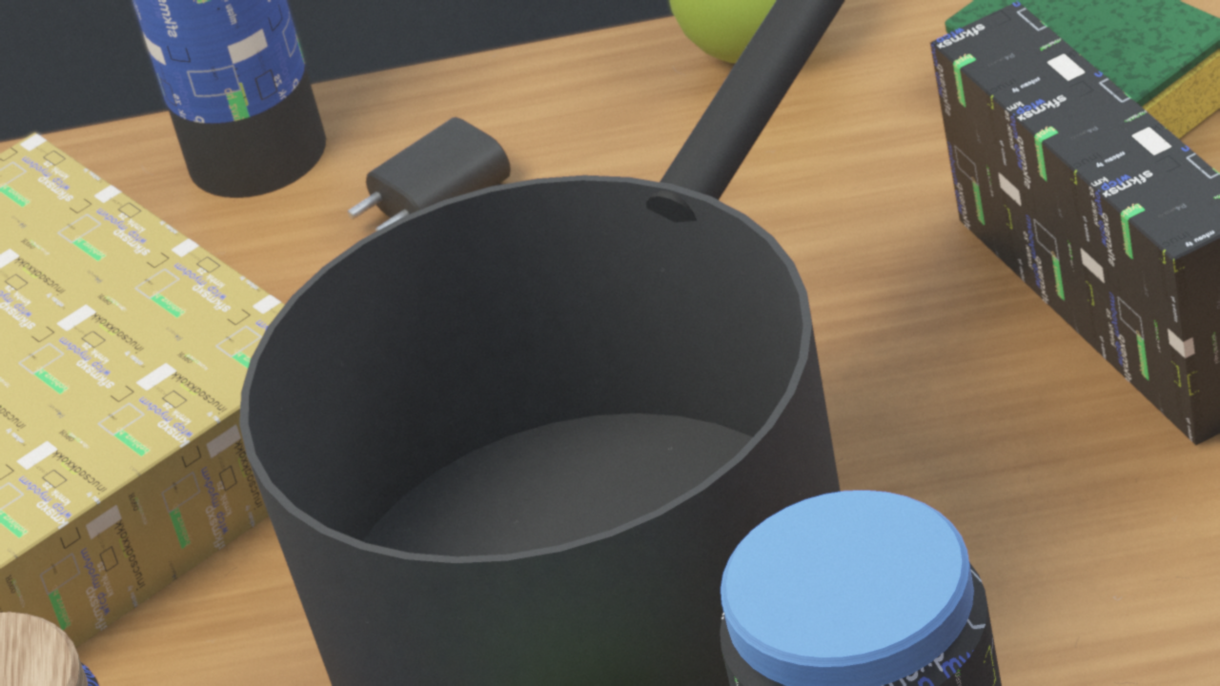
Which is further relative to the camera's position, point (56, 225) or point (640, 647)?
point (56, 225)

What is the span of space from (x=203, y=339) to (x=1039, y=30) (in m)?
0.336

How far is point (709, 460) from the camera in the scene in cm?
148.1

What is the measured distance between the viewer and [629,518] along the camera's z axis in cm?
146.5

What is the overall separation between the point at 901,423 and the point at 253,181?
0.326 m

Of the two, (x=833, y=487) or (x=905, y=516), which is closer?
(x=905, y=516)

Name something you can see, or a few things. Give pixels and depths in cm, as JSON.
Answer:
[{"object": "pot", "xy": [547, 416], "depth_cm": 151.1}, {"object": "box", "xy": [1088, 206], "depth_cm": 143.6}]

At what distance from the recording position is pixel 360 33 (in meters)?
3.245

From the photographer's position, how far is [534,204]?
145.0 centimetres

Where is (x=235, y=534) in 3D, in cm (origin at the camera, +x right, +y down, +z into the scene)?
(-14.1, 7.2, 150.1)

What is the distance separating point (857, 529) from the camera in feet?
4.036

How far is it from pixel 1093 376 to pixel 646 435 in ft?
0.551

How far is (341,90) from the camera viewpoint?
171.0 cm

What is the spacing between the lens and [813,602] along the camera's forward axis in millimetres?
1209

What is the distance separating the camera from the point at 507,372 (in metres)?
1.495

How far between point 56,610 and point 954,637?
0.398m

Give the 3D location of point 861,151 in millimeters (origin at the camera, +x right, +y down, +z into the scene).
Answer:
(101, -77, 1611)
